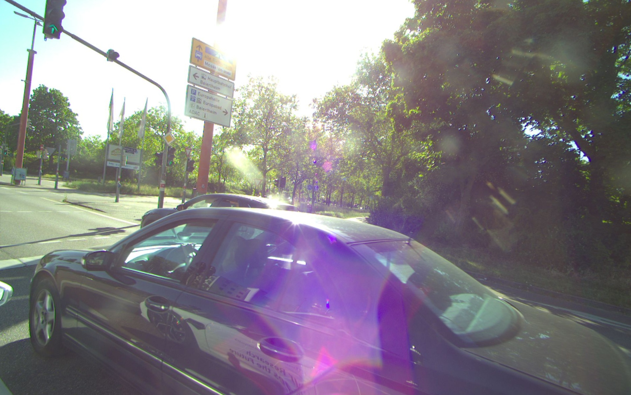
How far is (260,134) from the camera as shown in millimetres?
32965

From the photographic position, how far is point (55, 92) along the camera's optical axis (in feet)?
180

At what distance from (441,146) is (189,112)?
968cm

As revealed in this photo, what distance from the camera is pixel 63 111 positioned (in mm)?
55790

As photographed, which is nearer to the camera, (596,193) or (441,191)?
(596,193)

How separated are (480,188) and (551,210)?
3.18 meters

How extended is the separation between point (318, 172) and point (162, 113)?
22292mm

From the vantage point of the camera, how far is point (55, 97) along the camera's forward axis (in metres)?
53.9

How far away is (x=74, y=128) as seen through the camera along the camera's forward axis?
5786 centimetres

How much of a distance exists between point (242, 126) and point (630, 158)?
31.1 meters

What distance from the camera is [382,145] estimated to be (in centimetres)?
3251

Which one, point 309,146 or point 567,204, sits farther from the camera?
point 309,146

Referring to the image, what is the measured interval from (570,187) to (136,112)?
4225cm

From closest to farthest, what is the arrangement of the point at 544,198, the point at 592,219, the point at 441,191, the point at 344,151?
the point at 592,219, the point at 544,198, the point at 441,191, the point at 344,151

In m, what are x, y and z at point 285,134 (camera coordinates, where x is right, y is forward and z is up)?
(-3.31, 33.54, 7.16)

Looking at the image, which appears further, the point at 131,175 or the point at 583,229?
the point at 131,175

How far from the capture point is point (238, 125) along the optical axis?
3388 centimetres

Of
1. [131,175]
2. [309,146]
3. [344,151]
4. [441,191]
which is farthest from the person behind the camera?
[131,175]

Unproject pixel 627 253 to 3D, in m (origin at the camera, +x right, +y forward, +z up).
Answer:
(9.85, 10.28, -1.44)

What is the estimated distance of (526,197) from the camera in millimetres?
14284

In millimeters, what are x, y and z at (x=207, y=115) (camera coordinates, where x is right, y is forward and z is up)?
(-4395, 13039, 3498)

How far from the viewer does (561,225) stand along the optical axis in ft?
39.4

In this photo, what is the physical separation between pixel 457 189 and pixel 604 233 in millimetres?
5908
